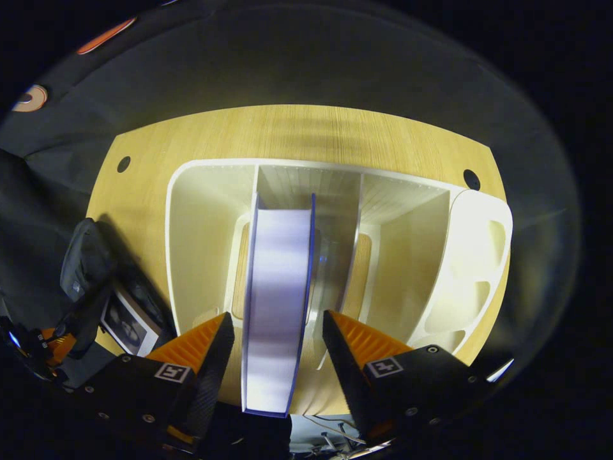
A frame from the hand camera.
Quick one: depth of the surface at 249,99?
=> 13.2 in
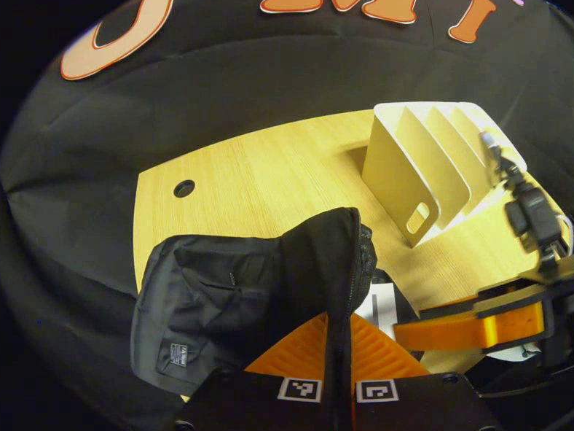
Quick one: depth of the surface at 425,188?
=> 11.8 in
